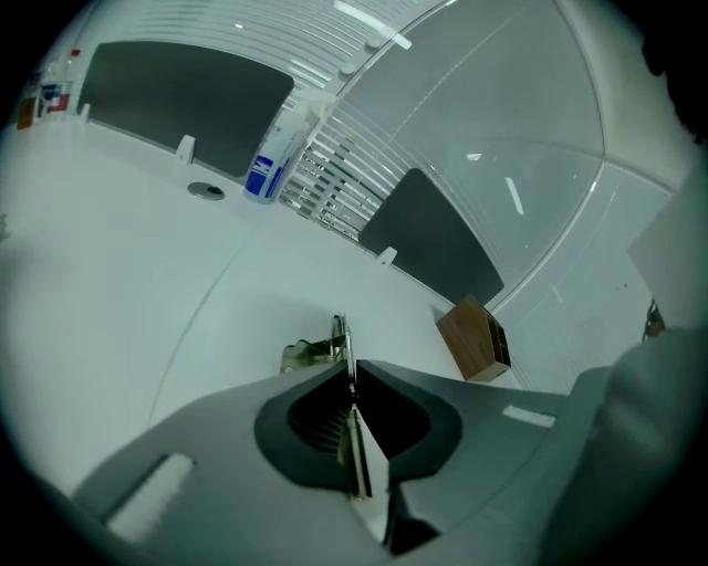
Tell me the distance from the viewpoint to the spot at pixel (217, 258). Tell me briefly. Estimated at 6.3 inches.
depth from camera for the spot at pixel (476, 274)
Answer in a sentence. It's roughly 22.9 inches from the lens.
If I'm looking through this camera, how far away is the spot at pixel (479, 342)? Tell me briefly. Roughly 11.7 inches.
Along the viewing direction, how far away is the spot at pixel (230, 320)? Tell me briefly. Depth: 5.2 inches.
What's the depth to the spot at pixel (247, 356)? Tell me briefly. Around 4.8 inches.
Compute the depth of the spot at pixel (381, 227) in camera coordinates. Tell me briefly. 15.9 inches from the camera.
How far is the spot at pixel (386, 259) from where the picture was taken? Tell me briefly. Estimated at 18.0 inches.
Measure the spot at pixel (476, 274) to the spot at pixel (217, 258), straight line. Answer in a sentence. I get 30.4 inches.
